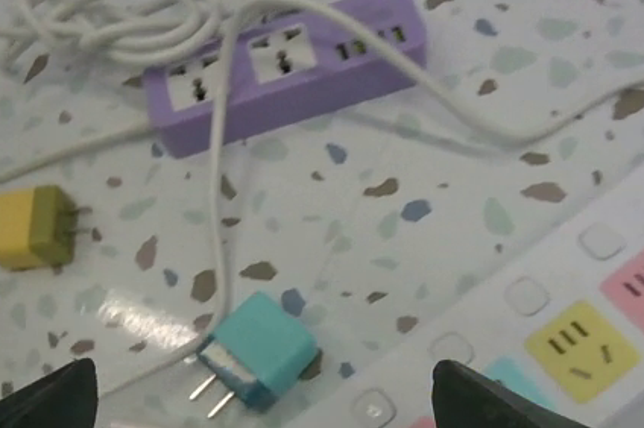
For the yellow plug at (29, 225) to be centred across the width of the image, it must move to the right.
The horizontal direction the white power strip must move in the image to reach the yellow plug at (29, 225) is left.
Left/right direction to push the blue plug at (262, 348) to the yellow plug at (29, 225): left.
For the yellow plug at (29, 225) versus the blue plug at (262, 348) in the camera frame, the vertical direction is up.
